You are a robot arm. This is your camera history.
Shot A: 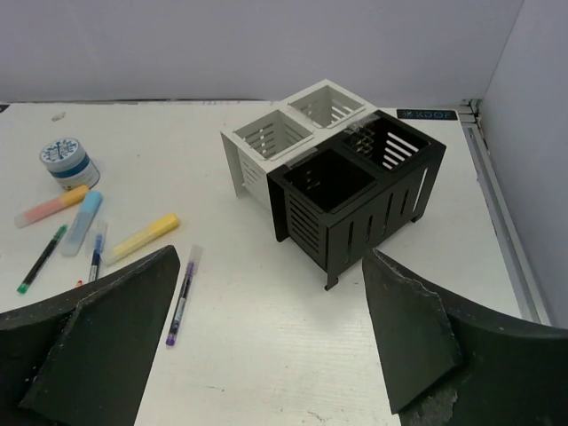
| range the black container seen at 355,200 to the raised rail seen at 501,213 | 11.5in |
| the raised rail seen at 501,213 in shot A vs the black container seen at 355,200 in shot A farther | The raised rail |
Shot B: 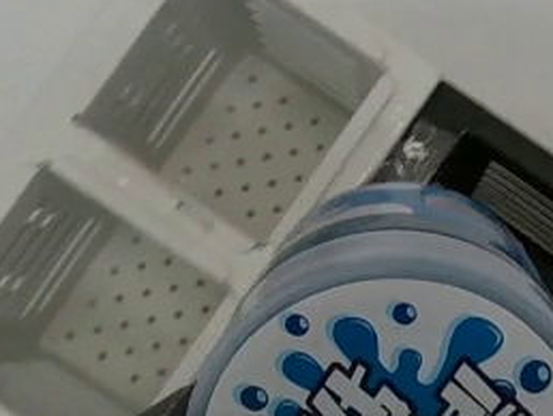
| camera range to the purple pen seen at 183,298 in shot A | 17.5in |
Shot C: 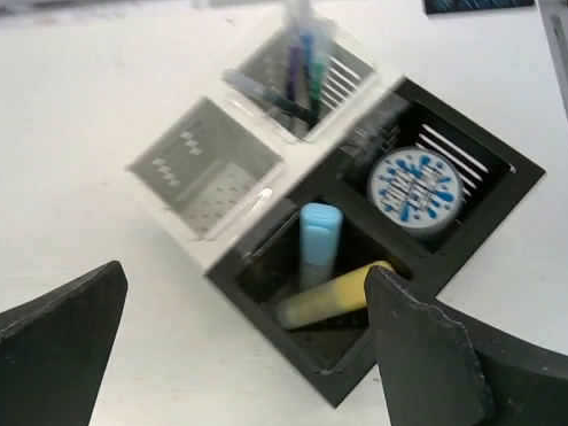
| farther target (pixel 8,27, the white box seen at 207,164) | Pixel 8,27 |
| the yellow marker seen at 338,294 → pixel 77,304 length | 8.1in |
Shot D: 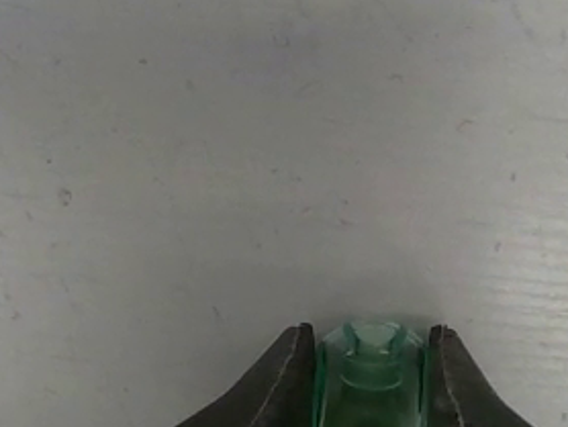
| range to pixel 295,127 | 5.6in |
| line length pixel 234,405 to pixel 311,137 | 2.2in |
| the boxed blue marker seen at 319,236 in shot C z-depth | 10.7in |
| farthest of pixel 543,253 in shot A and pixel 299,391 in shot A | Pixel 543,253 in shot A |
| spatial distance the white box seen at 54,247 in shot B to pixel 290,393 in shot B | 9.8in |
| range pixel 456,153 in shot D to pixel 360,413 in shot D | 1.9in |
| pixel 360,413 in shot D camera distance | 5.6in |
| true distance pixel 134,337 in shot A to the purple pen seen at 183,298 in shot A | 13.9in |
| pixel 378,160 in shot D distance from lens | 5.6in |
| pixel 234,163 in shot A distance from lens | 19.9in |
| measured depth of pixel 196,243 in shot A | 19.9in |
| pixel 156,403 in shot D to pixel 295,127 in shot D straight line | 2.3in |
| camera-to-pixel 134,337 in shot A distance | 4.2in |
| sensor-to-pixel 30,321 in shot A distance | 2.7in |
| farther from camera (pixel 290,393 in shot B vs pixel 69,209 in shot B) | Pixel 69,209 in shot B |
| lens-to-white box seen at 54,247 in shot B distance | 13.9in |
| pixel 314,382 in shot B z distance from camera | 4.7in |
